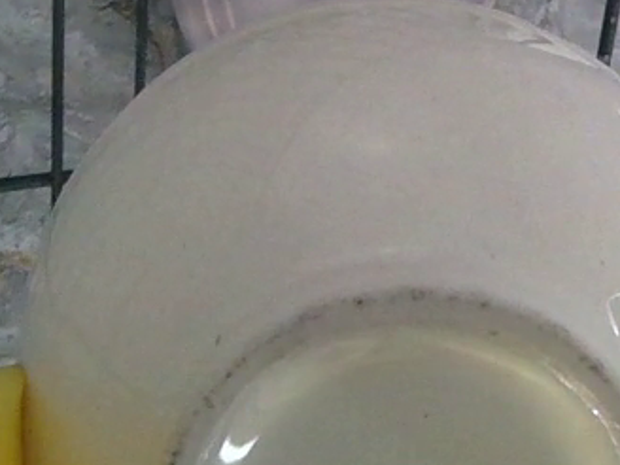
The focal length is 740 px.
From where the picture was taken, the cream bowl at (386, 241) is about 6.9 centimeters away.
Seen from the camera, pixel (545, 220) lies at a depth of 7.0 centimeters.
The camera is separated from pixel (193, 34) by 21.9 centimeters.
